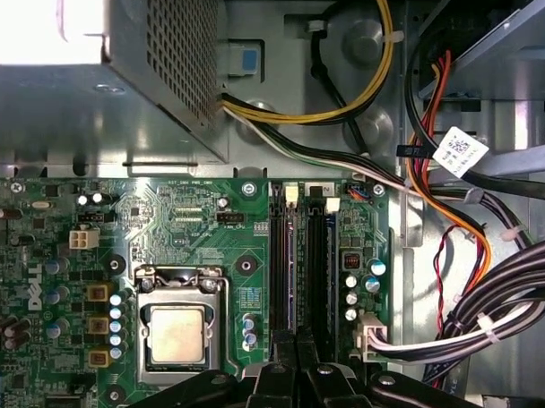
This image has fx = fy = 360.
Prompt: What's the distance from my viewpoint to the surface at (99, 402)? Don't use digits.
Response: eight inches

Prompt: Along the viewing direction, how far away is the white latch @ (292, 195)? Don't use digits.
Response: seven inches

Prompt: Estimate depth: the board @ (194, 229). Don't use digits.
Response: eight inches

Prompt: Is distance camera to the ram @ (291, 265) smaller than 5 inches?
Response: no

Prompt: Tell me how far into the scene the surface at (333, 210) sits, measured from the camera. Don't use digits.
Response: seven inches

Prompt: Pick the nearer of the surface at (96, 149) and the surface at (3, 328).
Response: the surface at (96, 149)

